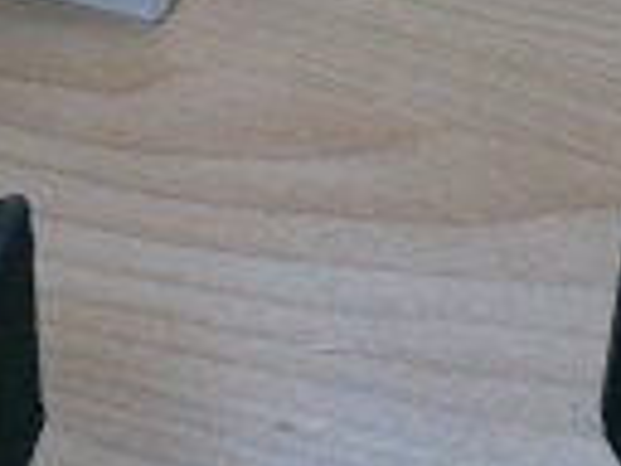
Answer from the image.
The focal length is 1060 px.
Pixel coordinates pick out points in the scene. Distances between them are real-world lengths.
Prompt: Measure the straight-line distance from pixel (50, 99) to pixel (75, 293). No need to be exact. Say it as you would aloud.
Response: two inches

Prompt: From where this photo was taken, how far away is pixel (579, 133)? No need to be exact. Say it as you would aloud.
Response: eight inches

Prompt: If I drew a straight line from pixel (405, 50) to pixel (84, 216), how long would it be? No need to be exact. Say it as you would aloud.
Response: three inches

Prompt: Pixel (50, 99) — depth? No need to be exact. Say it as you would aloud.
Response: nine inches

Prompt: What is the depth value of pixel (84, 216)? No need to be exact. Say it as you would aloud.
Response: eight inches

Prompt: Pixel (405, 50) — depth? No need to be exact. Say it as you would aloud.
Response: nine inches

